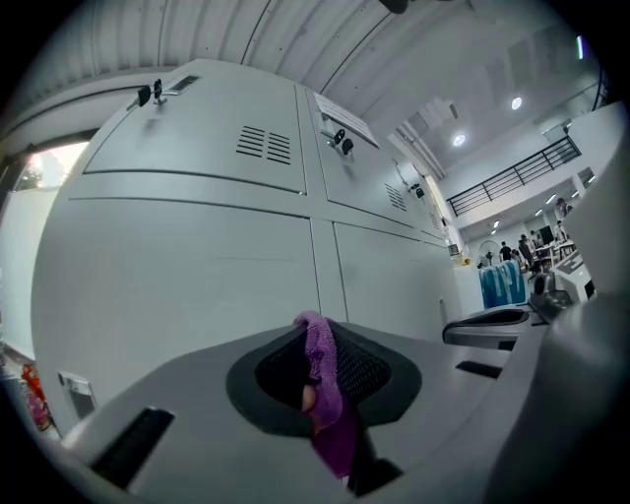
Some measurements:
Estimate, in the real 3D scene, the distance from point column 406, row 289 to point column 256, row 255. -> approx. 227 millimeters
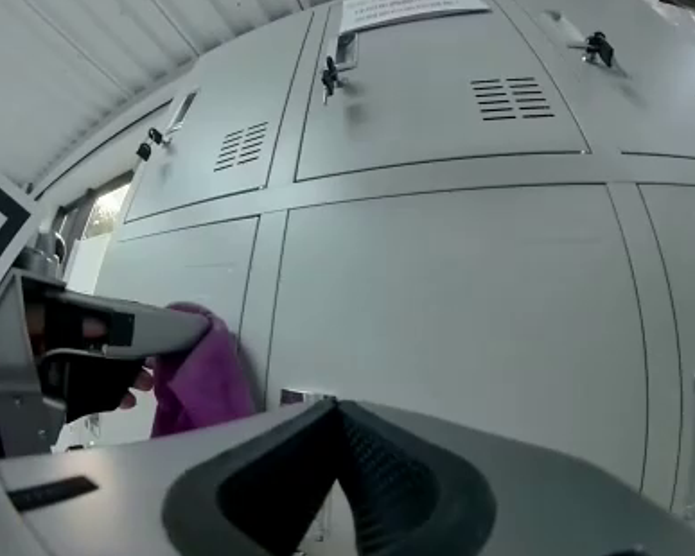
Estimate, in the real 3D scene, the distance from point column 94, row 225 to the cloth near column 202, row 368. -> approx. 2731 millimeters
